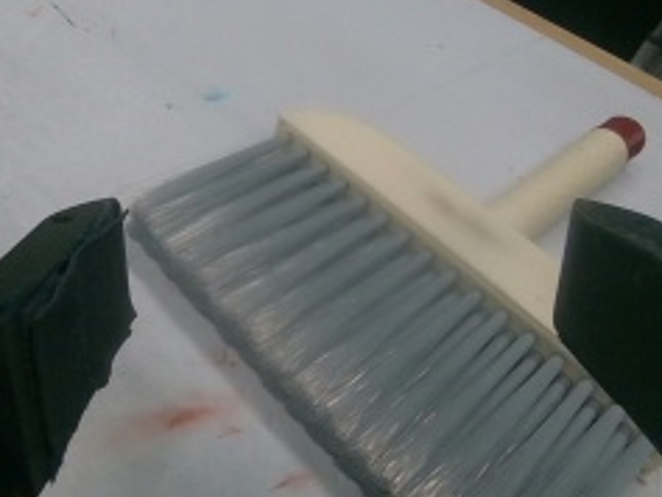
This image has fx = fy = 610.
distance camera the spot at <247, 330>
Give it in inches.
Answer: Roughly 6.5in.
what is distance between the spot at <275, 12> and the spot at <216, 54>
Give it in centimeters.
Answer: Straight line: 6.8cm.
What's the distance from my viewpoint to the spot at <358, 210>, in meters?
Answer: About 0.201m.
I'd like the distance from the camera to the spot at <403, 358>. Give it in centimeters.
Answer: I'd estimate 16.7cm.
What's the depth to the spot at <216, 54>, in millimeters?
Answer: Roughly 282mm.
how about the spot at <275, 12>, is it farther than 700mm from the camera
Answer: No
